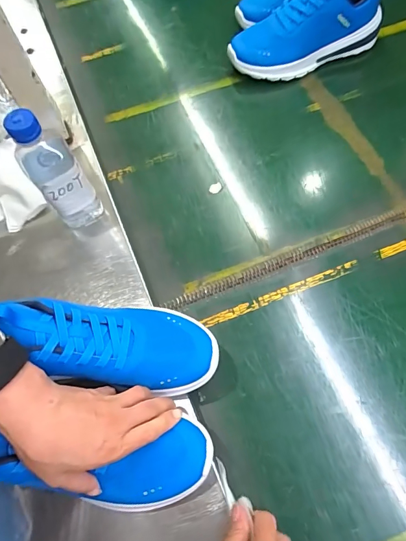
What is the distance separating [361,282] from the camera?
1.575 ft

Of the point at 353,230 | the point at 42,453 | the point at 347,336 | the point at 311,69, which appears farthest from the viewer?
the point at 311,69

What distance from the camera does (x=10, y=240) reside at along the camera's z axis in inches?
21.26

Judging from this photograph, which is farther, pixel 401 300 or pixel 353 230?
pixel 353 230

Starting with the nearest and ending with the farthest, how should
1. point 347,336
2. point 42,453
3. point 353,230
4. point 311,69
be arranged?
point 42,453 < point 347,336 < point 353,230 < point 311,69

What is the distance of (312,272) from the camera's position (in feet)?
1.625

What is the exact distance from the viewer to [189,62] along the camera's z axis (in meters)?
0.696

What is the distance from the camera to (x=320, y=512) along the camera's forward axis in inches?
14.96

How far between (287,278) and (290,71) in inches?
14.44

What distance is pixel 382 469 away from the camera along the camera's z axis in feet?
1.279

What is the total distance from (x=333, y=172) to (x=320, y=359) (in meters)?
0.280

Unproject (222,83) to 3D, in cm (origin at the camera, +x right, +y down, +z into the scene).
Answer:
(3.4, -31.9, 66.2)

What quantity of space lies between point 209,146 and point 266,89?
0.510ft

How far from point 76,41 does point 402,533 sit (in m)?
0.907

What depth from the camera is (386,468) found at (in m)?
0.390

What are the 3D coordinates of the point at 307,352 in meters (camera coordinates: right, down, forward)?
(0.129, 0.101, 0.453)

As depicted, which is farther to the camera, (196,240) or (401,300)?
(196,240)

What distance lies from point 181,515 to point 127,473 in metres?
0.291

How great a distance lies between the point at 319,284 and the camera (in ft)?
1.596

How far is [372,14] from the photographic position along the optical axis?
612 millimetres

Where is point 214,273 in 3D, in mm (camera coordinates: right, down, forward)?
(16, 5, 507)

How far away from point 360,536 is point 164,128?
0.614 metres
